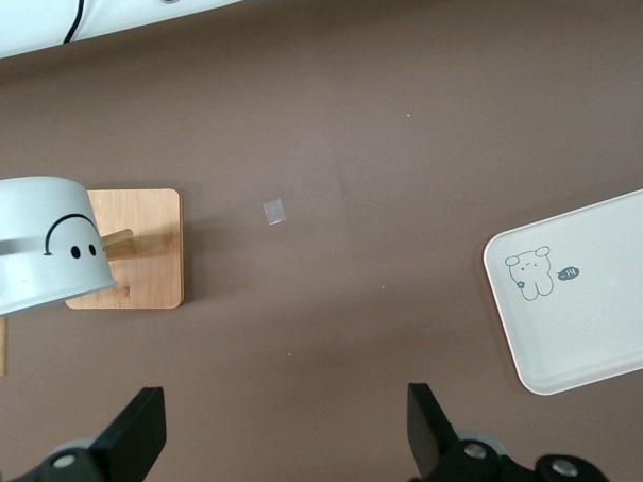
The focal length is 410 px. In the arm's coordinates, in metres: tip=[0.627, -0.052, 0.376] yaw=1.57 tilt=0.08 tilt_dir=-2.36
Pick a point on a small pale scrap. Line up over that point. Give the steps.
Small pale scrap: at (274, 212)
Going straight down, the gripper lands at: (323, 276)
Offset right in the image: about -0.064 m
Offset up in the image: about 0.086 m
Image right, in the arm's axes = (cos(yaw), sin(yaw)) = (cos(1.57), sin(1.57)) = (0.001, 1.000)
Image up, in the arm's axes = (-sin(yaw), cos(yaw)) = (-1.000, 0.001)
Move = offset right * image right + offset up * image up = -0.064 * (0.001, 1.000) + 0.086 * (-1.000, 0.001) = (-0.086, -0.064) m
New position = tip + move = (0.627, -0.052) + (-0.086, -0.064) = (0.541, -0.116) m
Length of the move = sqrt((-0.086)^2 + (-0.064)^2) = 0.107 m
Lined up before moving (within 0.02 m)? 0.107 >= 0.02, so no
